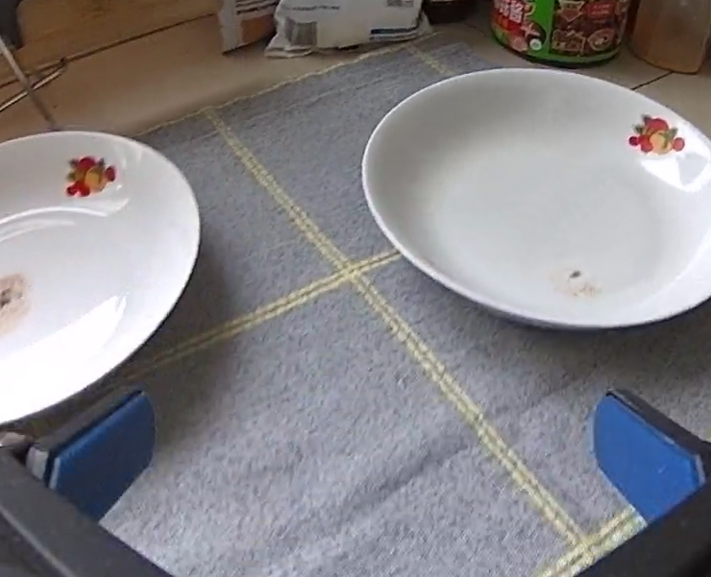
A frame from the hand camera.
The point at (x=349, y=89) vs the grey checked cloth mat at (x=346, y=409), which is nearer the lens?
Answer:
the grey checked cloth mat at (x=346, y=409)
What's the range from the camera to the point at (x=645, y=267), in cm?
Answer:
30.5 centimeters
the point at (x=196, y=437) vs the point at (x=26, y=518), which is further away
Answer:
the point at (x=196, y=437)
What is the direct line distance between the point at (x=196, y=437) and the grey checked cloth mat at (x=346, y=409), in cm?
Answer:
5.7 centimeters
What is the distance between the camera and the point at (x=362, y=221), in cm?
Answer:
33.5 centimeters
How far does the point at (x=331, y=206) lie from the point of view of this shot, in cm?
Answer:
34.3 centimeters
